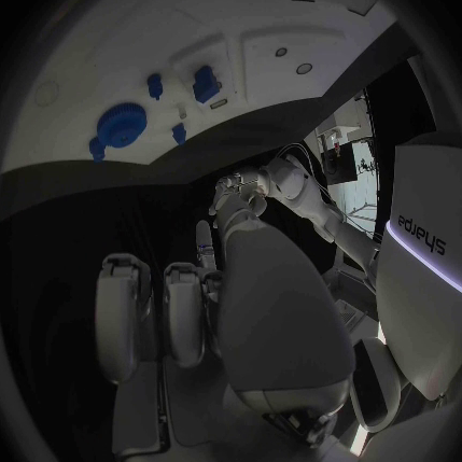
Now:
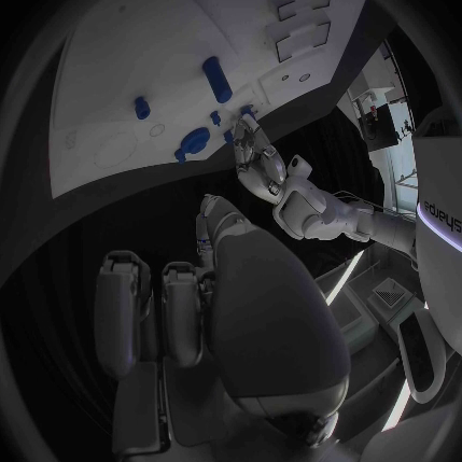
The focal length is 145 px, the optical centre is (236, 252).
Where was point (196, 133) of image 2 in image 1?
[121, 110]
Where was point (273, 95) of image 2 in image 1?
[253, 80]
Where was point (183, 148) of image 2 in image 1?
[100, 135]
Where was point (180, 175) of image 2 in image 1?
[112, 181]
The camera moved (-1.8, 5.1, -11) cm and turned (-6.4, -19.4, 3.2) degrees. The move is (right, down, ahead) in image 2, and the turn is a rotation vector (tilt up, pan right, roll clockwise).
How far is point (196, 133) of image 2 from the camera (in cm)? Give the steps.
Match in image 1: (121, 110)
Lens distortion: too large to triangulate
Depth by eye ≈ 22.5 cm
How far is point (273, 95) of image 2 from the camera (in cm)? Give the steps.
Match in image 1: (253, 80)
Lens distortion: too large to triangulate
Depth by eye ≈ 21.0 cm
